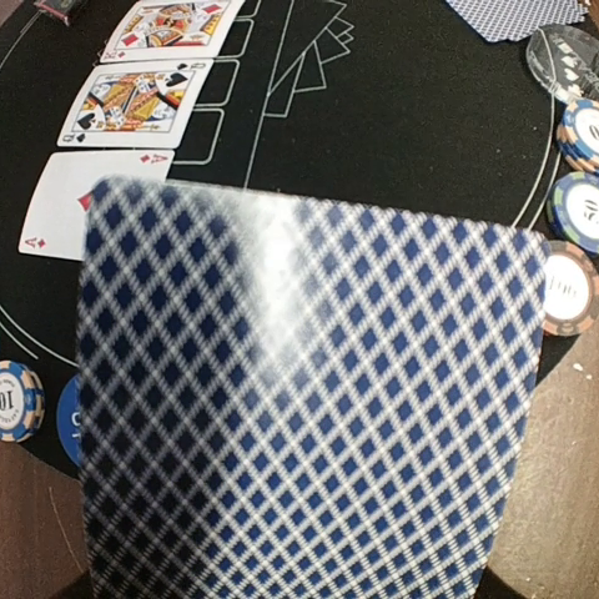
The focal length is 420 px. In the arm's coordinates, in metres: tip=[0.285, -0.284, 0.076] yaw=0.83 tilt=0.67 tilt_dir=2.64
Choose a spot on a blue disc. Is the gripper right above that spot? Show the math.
Blue disc: pixel (66, 404)
Going straight down, the gripper lands at: (288, 530)
Gap right in the picture ≈ -0.114 m
Gap up in the picture ≈ 0.027 m
Picture right, in the arm's axes = (cos(yaw), sin(yaw)) = (cos(0.83), sin(0.83)) = (0.675, 0.738)
Picture up, in the arm's axes = (-sin(yaw), cos(yaw)) = (-0.738, 0.675)
Move = gap right × picture right + gap up × picture up = -0.114 × (0.675, 0.738) + 0.027 × (-0.738, 0.675) = (-0.097, -0.066) m
New position = tip + move = (0.285, -0.284) + (-0.097, -0.066) = (0.188, -0.350) m
Length of the move = √((-0.097)² + (-0.066)²) = 0.117 m
Lined up (within 0.02 m)? 0.117 ≥ 0.02, so no
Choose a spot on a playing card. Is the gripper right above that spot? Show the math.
Playing card: pixel (130, 105)
Going straight down, the gripper lands at: (288, 530)
Gap right in the picture ≈ -0.101 m
Gap up in the picture ≈ 0.189 m
Picture right, in the arm's axes = (cos(yaw), sin(yaw)) = (cos(0.83), sin(0.83)) = (0.675, 0.738)
Picture up, in the arm's axes = (-sin(yaw), cos(yaw)) = (-0.738, 0.675)
Move = gap right × picture right + gap up × picture up = -0.101 × (0.675, 0.738) + 0.189 × (-0.738, 0.675) = (-0.208, 0.053) m
New position = tip + move = (0.285, -0.284) + (-0.208, 0.053) = (0.077, -0.231) m
Length of the move = √((-0.208)² + 0.053²) = 0.215 m
Lined up (within 0.02 m)? 0.215 ≥ 0.02, so no
